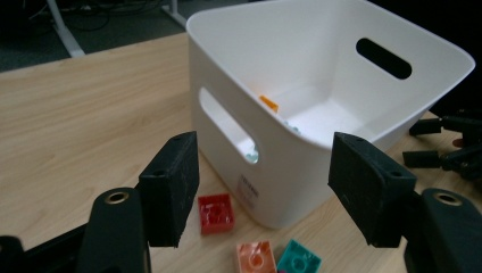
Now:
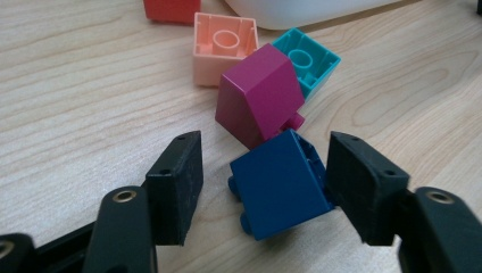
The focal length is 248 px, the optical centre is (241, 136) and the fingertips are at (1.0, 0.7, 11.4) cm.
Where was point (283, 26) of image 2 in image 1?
[283, 227]
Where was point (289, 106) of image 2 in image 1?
out of view
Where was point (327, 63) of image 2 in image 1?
[314, 264]
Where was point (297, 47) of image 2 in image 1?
[293, 251]
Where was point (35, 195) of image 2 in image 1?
out of view
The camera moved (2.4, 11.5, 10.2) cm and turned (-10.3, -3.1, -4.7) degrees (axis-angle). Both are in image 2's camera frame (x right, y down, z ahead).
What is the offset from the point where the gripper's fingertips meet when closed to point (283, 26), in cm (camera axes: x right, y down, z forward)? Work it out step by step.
In image 1: (283, 227)
Lens distortion: small
Without the rotation = (283, 227) rotated by (10.3, 3.1, 4.7) degrees = (289, 183)
Disparity in y = 183 - 26 = 157 px
Pixels from centre = 183 - 136 = 47 px
Depth = (focal length * move down - pixels from centre * move ahead) / disparity = (248 * 11.5 - 47 * 10.2) / 157 = (2852 - 479.4) / 157 = 2372.6 / 157 = 15.1 cm
Right of the camera = (x - centre x) * depth / focal length = (283 - 241) * 15.1 / 248 = 2.6 cm
Down from the camera = (y - centre y) * depth / focal length = (26 - 136) * 15.1 / 248 = -6.7 cm
From the fingertips = (right, down, depth) - fingertips = (2.6, -6.7, 15.1) - (1.0, 0.7, 11.4) = (1.6, -7.4, 3.7) cm
Between the fingers? no
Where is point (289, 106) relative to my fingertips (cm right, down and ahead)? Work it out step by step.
In image 1: out of view, so can't triangulate
Depth by eye ≈ 11.2 cm
Right of the camera = (x - centre x) * depth / focal length = (289 - 241) * 11.2 / 248 = 2.2 cm
Down from the camera = (y - centre y) * depth / focal length = (106 - 136) * 11.2 / 248 = -1.4 cm
From the fingertips = (right, down, depth) - fingertips = (2.2, -1.4, 11.2) - (1.0, 0.7, 11.4) = (1.2, -2.1, -0.2) cm
Between the fingers? no
